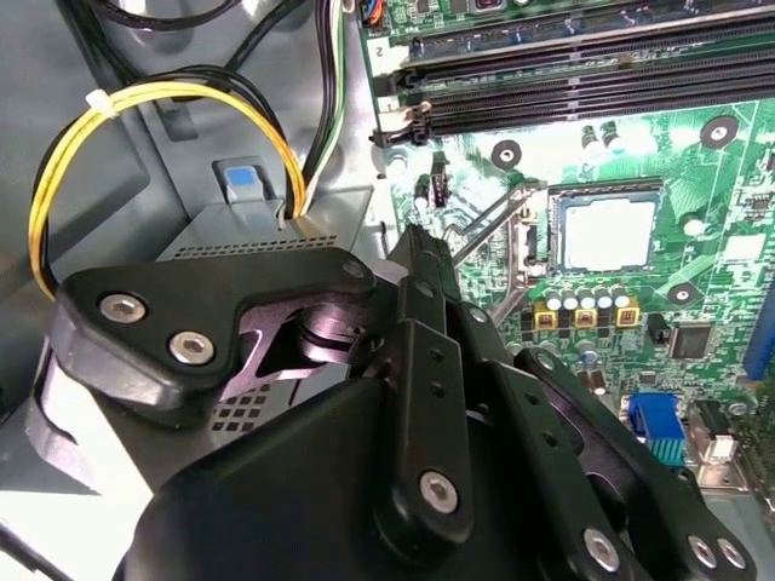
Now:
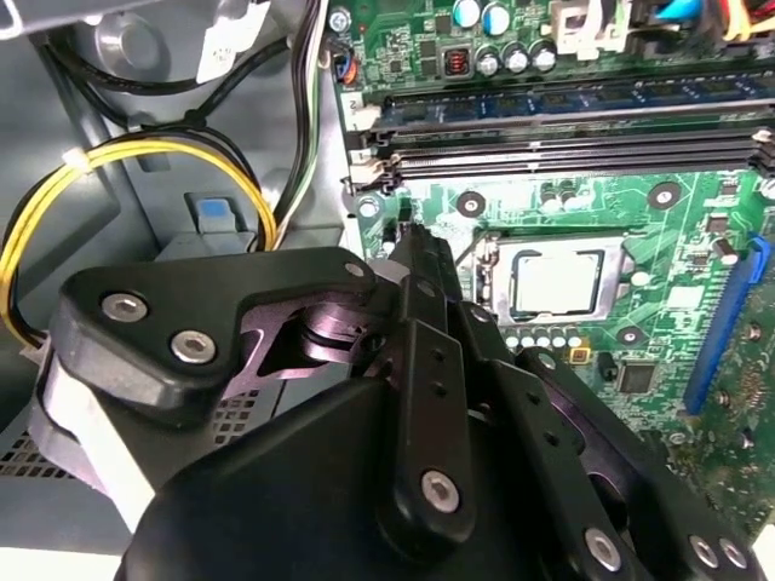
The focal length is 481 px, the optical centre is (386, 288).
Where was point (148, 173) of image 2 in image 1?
[175, 143]
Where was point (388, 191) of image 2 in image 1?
[419, 140]
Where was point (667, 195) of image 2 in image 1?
[722, 131]
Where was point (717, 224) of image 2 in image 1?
out of view
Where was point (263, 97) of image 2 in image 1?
[289, 52]
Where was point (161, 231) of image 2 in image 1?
[190, 202]
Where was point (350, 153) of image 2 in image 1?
[378, 101]
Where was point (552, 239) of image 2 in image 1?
[595, 188]
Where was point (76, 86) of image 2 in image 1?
[103, 53]
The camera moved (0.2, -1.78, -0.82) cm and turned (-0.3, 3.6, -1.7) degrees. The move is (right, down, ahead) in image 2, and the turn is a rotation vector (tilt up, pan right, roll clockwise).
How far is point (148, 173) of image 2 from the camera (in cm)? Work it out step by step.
Same point in image 1: (175, 143)
Lens distortion: small
Corrected for the turn = (175, 143) rotated by (0.3, -3.6, 1.7) degrees = (142, 129)
Parallax in y = 129 - 173 = -44 px
Pixels from centre = 129 - 288 = -159 px
Depth = (focal length * move down - pixels from centre * move ahead) / parallax = (481 * (-1.78) - (-159) * (-0.82)) / (-44) = (-856.18 - 130.38) / (-44) = -986.56 / (-44) = 22.4 cm
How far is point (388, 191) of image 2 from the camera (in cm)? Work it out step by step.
Same point in image 1: (419, 140)
Lens distortion: small
Corrected for the turn = (419, 140) rotated by (0.3, -3.6, 1.7) degrees = (393, 138)
Parallax in y = 138 - 191 = -53 px
Pixels from centre = 138 - 288 = -150 px
Depth = (focal length * move down - pixels from centre * move ahead) / parallax = (481 * (-1.78) - (-150) * (-0.82)) / (-53) = (-856.18 - 123) / (-53) = -979.18 / (-53) = 18.5 cm
